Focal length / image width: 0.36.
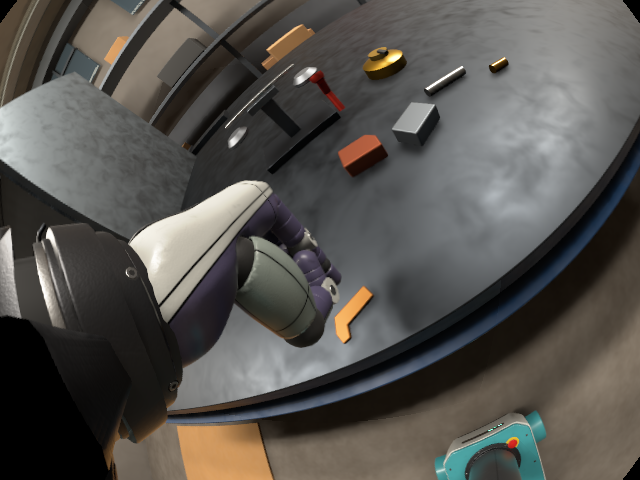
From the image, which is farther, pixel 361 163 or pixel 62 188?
pixel 62 188

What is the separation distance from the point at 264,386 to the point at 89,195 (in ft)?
2.62

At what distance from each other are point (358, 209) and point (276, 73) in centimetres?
114.5

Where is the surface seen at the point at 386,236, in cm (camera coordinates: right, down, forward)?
(7.2, -0.4, 24.4)

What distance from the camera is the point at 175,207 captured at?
2.764 feet

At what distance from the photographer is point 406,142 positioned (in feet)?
0.90

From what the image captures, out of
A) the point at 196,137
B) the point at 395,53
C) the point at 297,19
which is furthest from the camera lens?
the point at 196,137

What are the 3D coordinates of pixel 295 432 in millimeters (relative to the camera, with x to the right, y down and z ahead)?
(-140, 1096, 1003)

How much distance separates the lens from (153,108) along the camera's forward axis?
2278mm

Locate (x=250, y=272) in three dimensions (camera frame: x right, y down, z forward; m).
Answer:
(-0.025, 0.012, 0.081)

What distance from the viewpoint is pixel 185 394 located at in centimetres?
34.5

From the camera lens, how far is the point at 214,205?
0.274ft

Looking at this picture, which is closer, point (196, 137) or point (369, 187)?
point (369, 187)

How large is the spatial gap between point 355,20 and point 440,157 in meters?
1.15

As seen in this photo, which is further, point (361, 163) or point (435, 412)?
point (435, 412)

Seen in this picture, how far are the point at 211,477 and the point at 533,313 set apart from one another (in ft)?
8.38

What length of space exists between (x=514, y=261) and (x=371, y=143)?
219 millimetres

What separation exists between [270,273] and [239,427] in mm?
1810

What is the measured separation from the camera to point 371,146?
279mm

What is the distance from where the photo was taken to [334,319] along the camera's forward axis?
23.2 cm

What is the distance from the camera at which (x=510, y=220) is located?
16.5cm

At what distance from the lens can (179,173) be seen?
973 mm

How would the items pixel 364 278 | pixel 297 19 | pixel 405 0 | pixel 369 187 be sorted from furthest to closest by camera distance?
1. pixel 297 19
2. pixel 405 0
3. pixel 369 187
4. pixel 364 278
